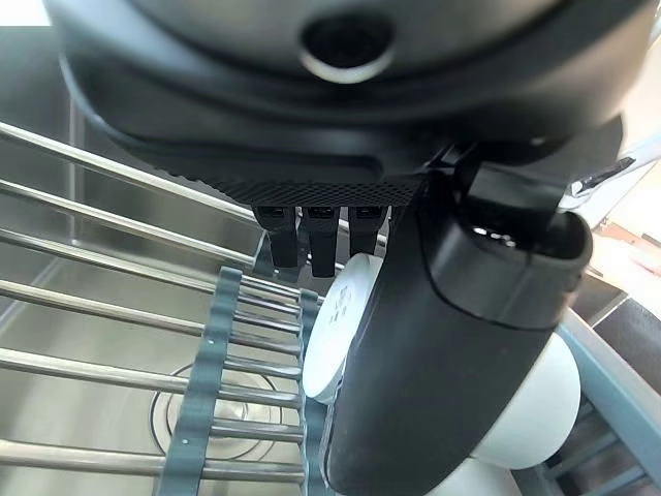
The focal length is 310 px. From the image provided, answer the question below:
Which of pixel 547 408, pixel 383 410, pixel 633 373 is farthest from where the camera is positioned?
pixel 633 373

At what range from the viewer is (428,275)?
0.06m

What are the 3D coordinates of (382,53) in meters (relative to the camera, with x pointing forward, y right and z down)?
(0.046, 0.006, -0.031)

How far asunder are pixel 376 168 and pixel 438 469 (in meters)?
0.08

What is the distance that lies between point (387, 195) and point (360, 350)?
0.04 m

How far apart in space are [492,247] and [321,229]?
0.351 feet

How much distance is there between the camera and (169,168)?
64 mm

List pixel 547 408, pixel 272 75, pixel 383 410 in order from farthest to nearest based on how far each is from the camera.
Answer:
pixel 547 408 > pixel 383 410 > pixel 272 75

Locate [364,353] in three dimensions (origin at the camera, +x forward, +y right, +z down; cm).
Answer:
(7.8, 0.5, 2.3)

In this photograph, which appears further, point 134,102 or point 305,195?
point 305,195

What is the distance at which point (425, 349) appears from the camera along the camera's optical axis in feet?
0.21

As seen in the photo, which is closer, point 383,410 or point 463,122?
point 463,122

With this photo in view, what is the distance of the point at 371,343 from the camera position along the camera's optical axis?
75 mm

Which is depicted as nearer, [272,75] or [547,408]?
[272,75]

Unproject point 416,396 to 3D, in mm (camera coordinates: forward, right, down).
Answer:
(71, 16, 31)

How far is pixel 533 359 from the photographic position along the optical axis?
62mm

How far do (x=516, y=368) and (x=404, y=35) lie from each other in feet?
0.20

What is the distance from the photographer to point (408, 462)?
0.08m

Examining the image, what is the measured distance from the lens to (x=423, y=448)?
0.08 meters

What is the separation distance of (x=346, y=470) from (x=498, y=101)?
10.3cm

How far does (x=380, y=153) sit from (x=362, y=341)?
4.6cm

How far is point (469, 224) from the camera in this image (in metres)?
0.05

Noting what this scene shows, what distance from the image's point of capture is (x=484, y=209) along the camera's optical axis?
0.183 feet
